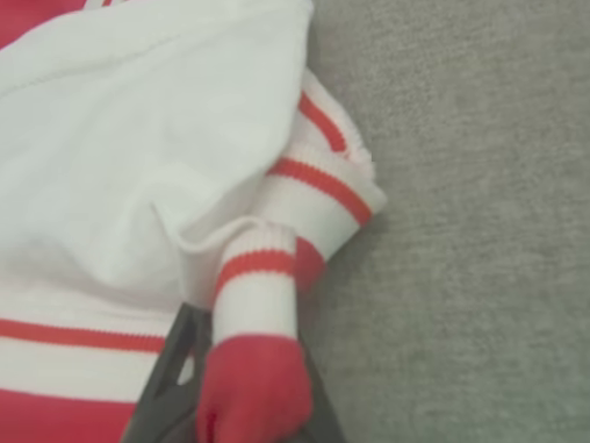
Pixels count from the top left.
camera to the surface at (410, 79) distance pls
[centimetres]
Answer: 13.6 centimetres or so.
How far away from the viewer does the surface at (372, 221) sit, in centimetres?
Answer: It's about 11.8 centimetres away.
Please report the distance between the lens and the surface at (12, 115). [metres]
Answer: Close to 0.143 metres.
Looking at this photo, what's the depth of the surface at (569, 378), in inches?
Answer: Approximately 3.8 inches.
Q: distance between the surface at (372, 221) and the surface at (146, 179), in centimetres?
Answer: Around 4.6 centimetres, point to point.
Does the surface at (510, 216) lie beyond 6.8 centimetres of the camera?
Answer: yes
